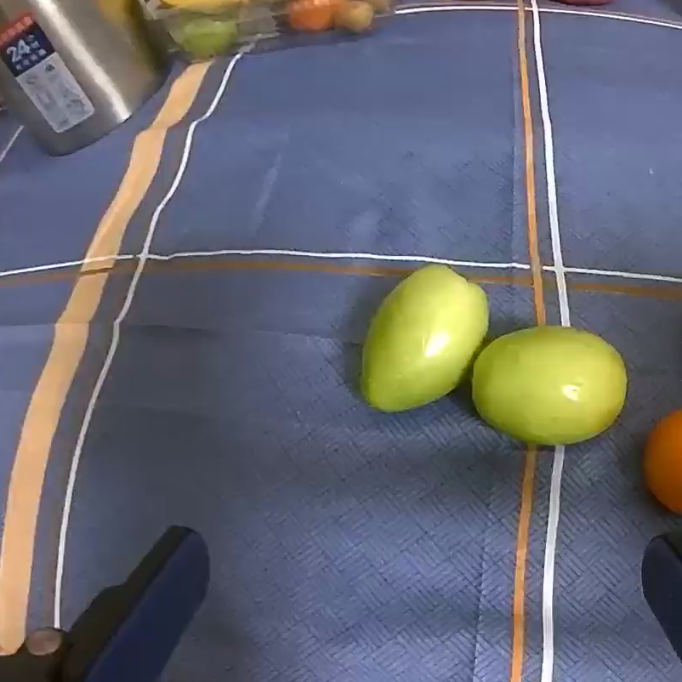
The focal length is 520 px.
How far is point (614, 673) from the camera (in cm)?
14.7
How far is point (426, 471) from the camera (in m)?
0.183
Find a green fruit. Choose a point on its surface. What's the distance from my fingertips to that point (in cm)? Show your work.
Where the fingertips would meet: at (419, 513), depth ~ 13.1 cm
Green fruit: at (550, 387), depth ~ 15.8 cm
Ahead = object depth - fingertip depth = 15.8 - 13.1 = 2.7 cm
Right of the fingertips ~ 4.0 cm
Down from the fingertips ~ -3.2 cm
Straight-line distance = sqrt(ahead**2 + right**2 + down**2) = sqrt(2.7**2 + 4.0**2 + (-3.2)**2) = 5.8 cm
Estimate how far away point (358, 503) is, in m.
0.181
